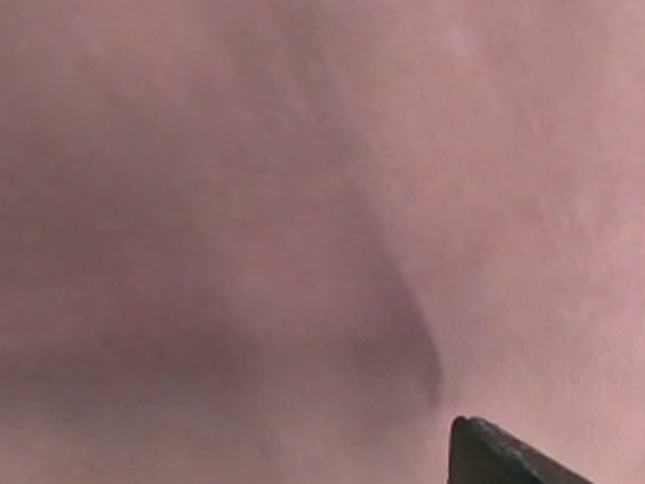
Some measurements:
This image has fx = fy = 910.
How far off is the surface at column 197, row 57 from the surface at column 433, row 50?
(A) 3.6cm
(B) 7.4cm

(A) 3.6cm

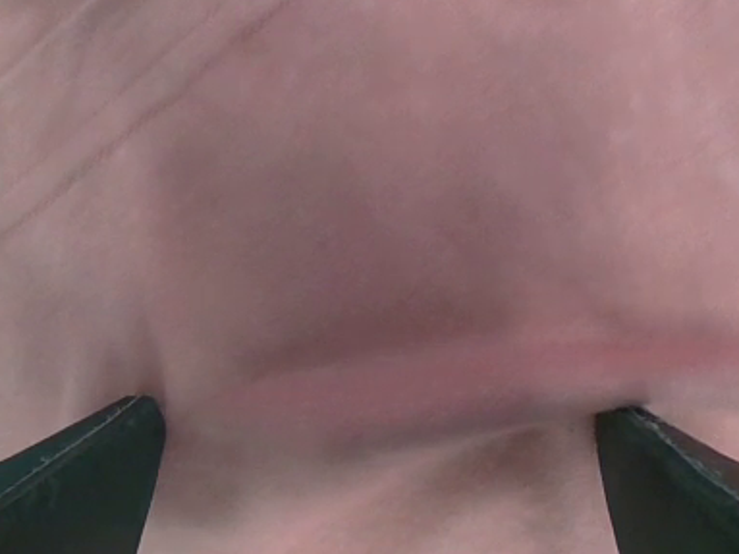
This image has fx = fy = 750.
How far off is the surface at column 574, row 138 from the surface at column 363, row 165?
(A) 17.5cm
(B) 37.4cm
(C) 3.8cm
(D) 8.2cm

(C) 3.8cm

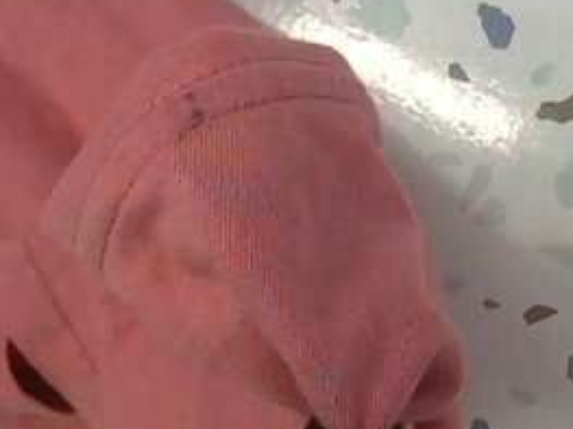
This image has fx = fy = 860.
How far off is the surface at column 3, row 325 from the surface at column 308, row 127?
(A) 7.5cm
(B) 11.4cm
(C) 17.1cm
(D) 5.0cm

(C) 17.1cm

